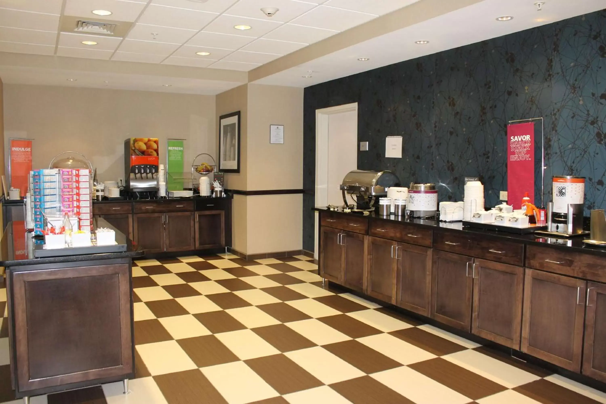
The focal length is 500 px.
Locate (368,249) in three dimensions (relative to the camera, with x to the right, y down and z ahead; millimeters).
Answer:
(633, 465, 4816)

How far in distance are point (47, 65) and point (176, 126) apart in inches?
92.9

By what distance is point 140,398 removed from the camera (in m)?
2.94

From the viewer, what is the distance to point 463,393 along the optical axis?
3.03 m

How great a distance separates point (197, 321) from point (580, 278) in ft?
9.78

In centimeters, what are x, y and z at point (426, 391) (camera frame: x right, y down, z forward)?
(76, 116, 304)

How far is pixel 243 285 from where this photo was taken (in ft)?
18.4

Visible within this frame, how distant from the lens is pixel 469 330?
3773 millimetres

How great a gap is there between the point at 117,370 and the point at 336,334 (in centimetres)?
175

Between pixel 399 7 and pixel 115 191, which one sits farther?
pixel 115 191

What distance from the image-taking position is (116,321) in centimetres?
298

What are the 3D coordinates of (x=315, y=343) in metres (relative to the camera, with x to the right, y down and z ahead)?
(0.09, 1.09, 3.85)

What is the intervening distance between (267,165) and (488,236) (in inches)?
156

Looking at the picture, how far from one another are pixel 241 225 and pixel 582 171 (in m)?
4.56

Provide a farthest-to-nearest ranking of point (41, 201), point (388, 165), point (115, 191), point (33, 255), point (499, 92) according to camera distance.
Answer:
point (115, 191)
point (388, 165)
point (499, 92)
point (41, 201)
point (33, 255)

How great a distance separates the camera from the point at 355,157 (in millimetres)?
6258

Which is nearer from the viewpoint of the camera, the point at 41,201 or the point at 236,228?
the point at 41,201

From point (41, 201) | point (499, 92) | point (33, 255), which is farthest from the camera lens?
point (499, 92)

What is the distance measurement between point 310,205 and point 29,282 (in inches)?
183

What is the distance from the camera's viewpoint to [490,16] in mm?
3621

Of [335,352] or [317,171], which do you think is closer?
[335,352]

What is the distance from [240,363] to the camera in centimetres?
345

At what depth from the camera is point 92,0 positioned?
3848 mm
